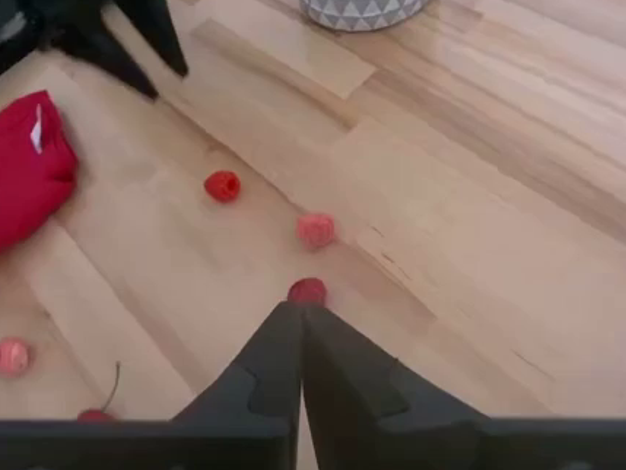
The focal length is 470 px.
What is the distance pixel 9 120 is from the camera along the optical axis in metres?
0.398

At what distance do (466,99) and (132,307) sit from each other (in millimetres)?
292

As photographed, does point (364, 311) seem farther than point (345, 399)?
Yes

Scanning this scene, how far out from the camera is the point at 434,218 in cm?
33.1

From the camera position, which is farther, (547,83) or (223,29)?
(223,29)

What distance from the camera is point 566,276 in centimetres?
30.4

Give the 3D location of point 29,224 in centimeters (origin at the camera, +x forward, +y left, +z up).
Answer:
(35.0, 22.3, 0.9)

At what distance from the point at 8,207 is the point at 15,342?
11.2 centimetres

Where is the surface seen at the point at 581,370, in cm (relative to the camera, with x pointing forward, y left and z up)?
(27.9, -14.8, -7.5)

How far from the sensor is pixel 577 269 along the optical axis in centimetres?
30.6

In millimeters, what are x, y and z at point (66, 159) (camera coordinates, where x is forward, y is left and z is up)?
(371, 204, 62)

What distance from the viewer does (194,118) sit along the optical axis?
1.301 feet

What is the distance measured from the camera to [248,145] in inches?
14.84

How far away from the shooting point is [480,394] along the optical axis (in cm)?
27.8

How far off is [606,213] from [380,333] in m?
0.163

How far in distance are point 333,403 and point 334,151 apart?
11.88 inches

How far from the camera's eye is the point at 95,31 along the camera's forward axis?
27.2 cm

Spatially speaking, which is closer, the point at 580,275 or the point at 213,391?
the point at 213,391

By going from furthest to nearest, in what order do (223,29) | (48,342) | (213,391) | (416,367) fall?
(223,29)
(48,342)
(416,367)
(213,391)

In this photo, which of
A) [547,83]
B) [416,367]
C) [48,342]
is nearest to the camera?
[416,367]

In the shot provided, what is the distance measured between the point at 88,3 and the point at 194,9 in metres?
0.219

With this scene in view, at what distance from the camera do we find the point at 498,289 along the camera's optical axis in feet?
1.000

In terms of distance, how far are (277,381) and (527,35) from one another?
0.414 metres
